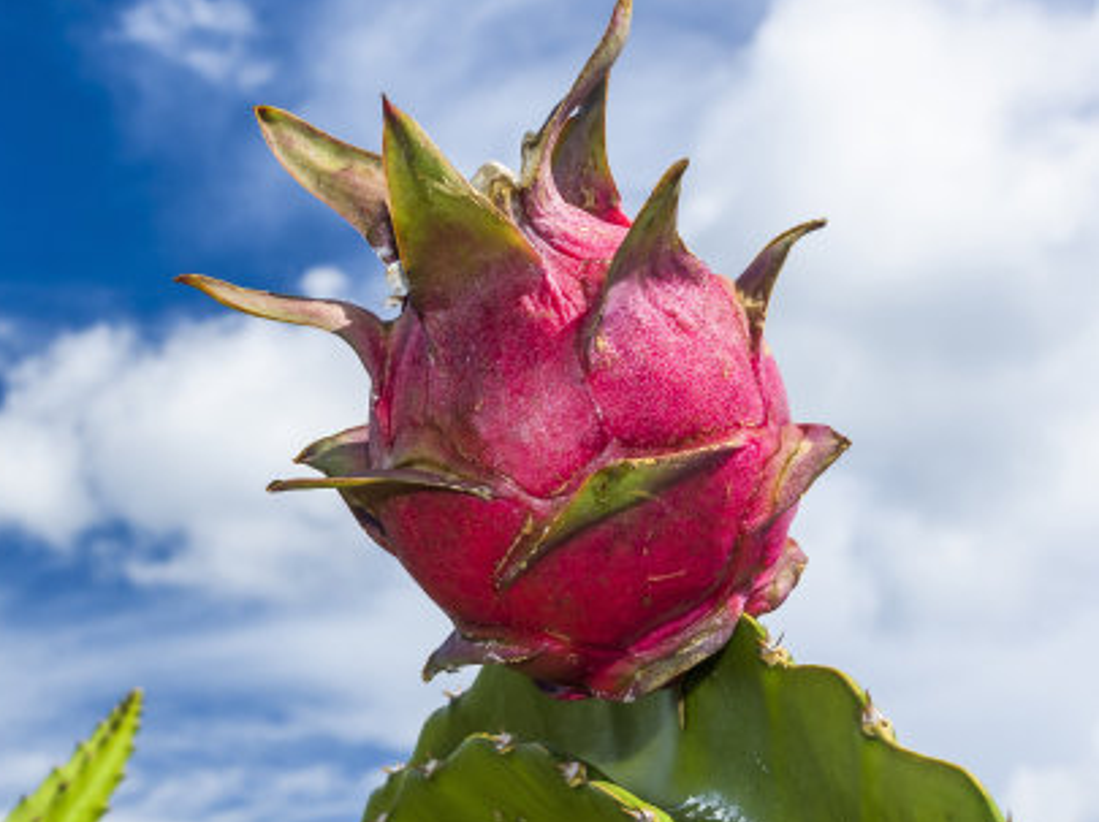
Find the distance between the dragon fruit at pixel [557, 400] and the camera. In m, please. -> Measured from the camera, the dragon fruit at pixel [557, 400] is 0.525 m away.
